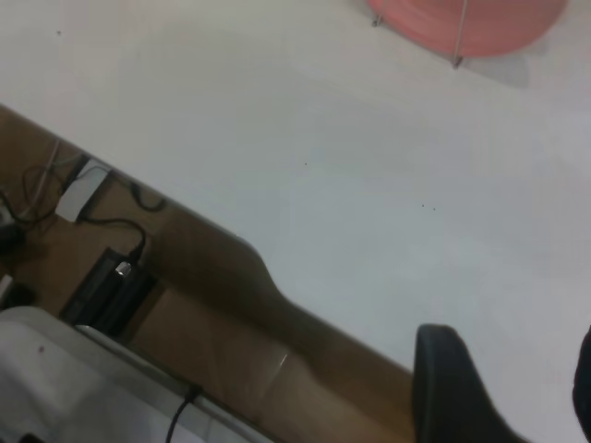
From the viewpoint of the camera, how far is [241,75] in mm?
510

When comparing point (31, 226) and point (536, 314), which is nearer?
point (536, 314)

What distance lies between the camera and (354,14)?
20.55 inches

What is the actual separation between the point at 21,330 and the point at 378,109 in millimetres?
562

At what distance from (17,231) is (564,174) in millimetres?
1264

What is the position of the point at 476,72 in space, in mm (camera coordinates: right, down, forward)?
(163, -135, 498)

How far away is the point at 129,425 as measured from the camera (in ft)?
2.329

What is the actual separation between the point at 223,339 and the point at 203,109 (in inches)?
33.85

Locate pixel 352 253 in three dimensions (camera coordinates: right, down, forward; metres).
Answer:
(0.050, 0.022, 0.456)

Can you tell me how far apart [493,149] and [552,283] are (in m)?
0.120

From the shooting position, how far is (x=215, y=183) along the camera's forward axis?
1.576 ft

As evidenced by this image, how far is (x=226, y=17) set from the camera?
0.529 m

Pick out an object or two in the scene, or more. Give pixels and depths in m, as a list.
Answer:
- white box (78,190): 1.388 m
- black adapter (112,281): 1.278 m

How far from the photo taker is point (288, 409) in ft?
4.006

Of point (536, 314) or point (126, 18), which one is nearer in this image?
point (536, 314)

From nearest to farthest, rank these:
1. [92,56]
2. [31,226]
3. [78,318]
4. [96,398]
[92,56], [96,398], [78,318], [31,226]

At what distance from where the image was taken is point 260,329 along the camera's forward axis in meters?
1.274

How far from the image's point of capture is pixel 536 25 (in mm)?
436
